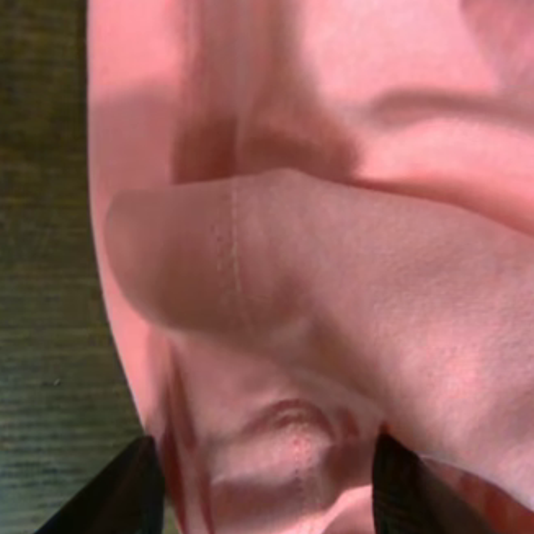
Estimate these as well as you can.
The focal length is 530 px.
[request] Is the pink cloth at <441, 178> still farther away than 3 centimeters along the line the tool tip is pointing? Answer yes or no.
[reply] no
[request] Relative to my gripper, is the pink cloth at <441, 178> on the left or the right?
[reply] right
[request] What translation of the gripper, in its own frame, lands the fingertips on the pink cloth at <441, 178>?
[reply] right: 3.0 centimeters, up: 4.7 centimeters, forward: 1.9 centimeters
